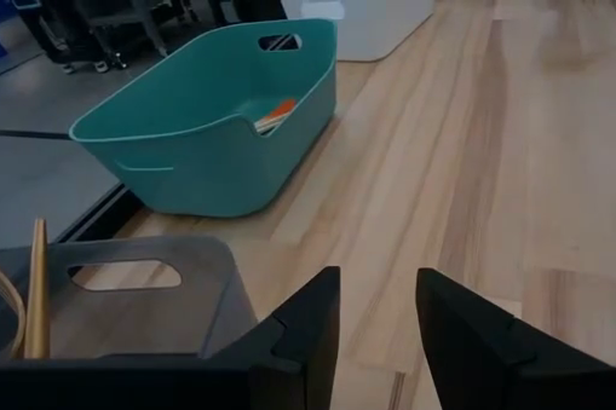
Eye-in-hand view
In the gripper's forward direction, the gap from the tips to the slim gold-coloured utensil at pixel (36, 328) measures 2.5cm.
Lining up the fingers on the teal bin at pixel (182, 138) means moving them 10.8cm to the left and 2.3cm up.
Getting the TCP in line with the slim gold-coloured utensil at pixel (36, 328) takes 12.7cm to the left and 3.1cm down.
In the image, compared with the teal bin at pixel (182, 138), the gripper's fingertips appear lower.
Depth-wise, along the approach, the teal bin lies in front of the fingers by 13.4cm.
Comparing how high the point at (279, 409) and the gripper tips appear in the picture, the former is lower.
